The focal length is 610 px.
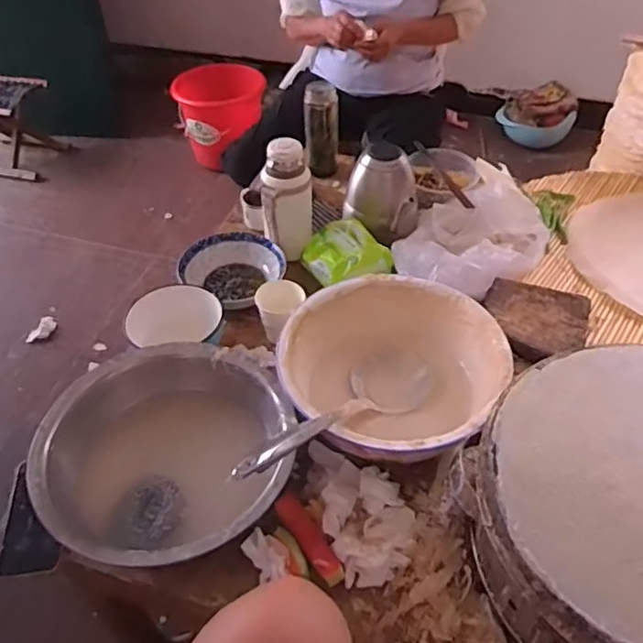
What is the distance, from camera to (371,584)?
639 mm

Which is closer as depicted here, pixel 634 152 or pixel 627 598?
pixel 627 598

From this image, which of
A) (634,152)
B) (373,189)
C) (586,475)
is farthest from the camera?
(634,152)

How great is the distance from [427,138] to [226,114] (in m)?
0.68

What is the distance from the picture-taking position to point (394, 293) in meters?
0.84

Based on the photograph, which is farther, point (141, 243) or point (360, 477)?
point (141, 243)

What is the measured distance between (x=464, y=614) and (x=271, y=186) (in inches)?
24.48

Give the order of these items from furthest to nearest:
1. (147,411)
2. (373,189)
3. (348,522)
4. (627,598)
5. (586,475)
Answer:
(373,189) > (147,411) > (348,522) > (586,475) > (627,598)

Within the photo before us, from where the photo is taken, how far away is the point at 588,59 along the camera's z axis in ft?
6.27

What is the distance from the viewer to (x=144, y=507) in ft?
2.23

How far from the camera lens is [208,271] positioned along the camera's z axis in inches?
38.86

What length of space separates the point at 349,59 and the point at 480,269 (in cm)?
80.4

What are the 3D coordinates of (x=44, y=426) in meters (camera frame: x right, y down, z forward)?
(-0.310, 0.117, 0.683)

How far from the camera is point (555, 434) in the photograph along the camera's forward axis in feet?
2.00

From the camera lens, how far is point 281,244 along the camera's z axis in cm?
96.5

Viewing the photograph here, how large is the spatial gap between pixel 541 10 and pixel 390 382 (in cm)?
168.7

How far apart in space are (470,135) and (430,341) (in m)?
1.43

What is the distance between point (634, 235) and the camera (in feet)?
3.29

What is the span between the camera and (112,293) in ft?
5.15

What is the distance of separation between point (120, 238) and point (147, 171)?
0.783 feet

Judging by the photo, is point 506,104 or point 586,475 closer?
point 586,475

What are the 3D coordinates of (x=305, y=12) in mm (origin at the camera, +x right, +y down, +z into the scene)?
(-39, -746, 1473)

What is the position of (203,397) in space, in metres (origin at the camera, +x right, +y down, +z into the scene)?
(-0.147, 0.095, 0.764)
